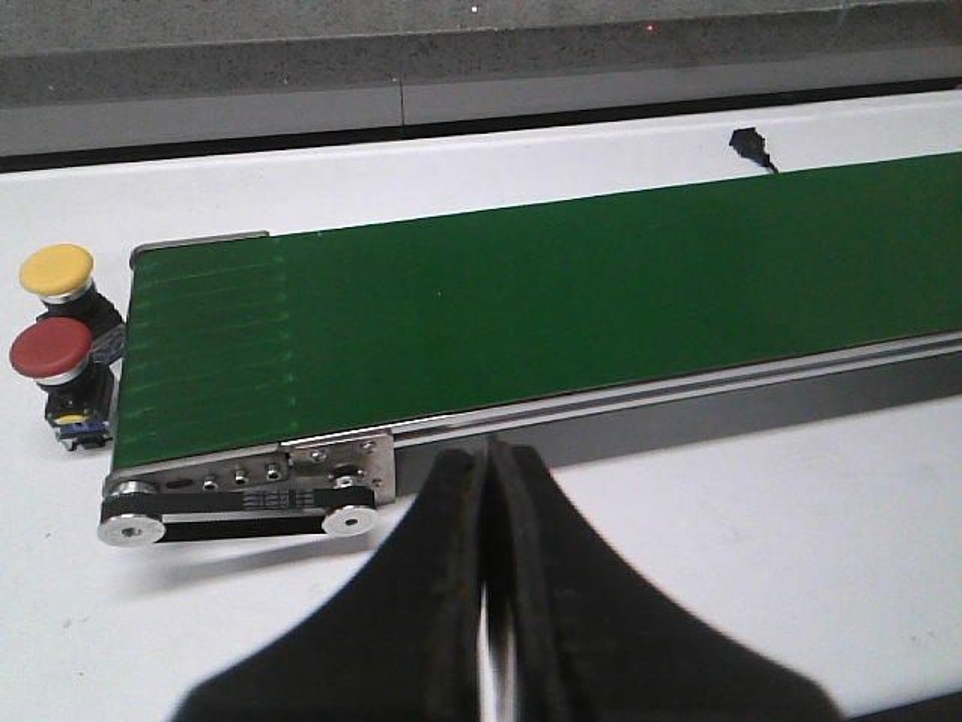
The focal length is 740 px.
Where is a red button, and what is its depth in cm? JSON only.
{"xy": [51, 346], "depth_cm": 38.1}
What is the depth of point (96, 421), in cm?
40.9
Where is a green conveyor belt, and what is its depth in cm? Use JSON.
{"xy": [286, 337], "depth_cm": 39.8}
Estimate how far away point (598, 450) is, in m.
0.429
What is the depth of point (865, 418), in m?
0.456
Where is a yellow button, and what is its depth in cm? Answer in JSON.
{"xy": [57, 269], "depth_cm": 41.9}
